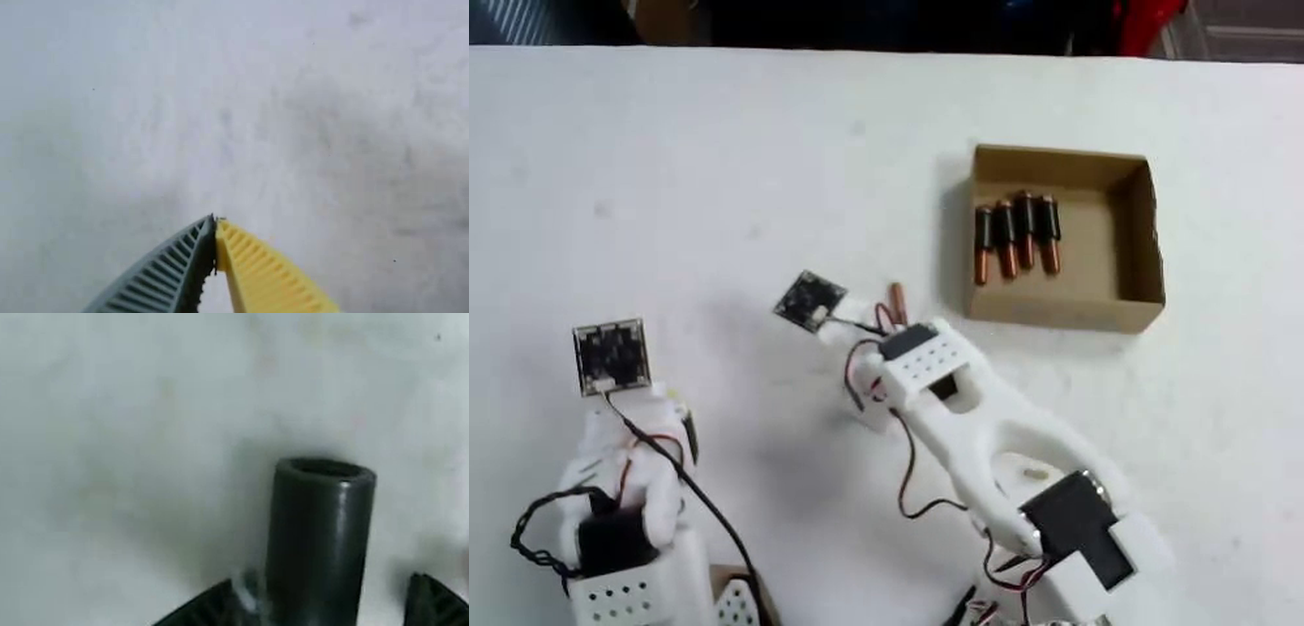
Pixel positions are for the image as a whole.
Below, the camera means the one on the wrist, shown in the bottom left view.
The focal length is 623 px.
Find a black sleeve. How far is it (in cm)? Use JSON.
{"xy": [319, 557], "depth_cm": 11.0}
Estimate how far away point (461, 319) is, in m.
0.11
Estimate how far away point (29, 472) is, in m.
0.11
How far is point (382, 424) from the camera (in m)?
0.11
